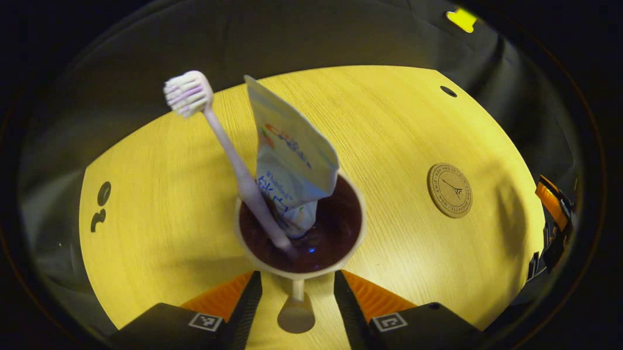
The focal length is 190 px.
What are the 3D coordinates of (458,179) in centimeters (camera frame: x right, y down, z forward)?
(23.3, 0.1, 22.9)

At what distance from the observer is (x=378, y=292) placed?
0.094m

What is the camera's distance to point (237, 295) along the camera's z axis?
0.289 ft

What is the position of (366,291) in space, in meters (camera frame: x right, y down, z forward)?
(0.038, 0.085, 0.096)

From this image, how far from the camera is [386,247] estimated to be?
180mm

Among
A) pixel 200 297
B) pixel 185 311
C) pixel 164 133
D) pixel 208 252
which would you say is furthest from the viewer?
pixel 164 133

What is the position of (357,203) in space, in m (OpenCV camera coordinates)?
(0.026, 0.018, 0.104)

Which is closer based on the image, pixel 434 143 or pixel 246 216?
pixel 246 216

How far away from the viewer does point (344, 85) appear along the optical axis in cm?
31.8

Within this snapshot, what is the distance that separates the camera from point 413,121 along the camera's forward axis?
28.3 cm

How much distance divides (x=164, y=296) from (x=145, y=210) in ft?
0.444

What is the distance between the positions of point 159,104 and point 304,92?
26.7 centimetres

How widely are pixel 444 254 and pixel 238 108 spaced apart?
388 millimetres

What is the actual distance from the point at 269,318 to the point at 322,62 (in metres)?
0.480

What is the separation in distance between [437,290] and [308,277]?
200 mm

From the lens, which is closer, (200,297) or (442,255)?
(200,297)

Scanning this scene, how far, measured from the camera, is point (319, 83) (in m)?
0.314

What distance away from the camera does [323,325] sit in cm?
13.2

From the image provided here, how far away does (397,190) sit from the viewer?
8.45 inches

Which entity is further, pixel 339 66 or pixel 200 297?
pixel 339 66

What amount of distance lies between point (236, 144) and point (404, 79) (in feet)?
1.382

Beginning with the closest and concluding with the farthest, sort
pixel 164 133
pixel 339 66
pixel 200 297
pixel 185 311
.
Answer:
pixel 185 311, pixel 200 297, pixel 164 133, pixel 339 66

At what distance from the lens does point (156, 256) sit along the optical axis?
150 mm
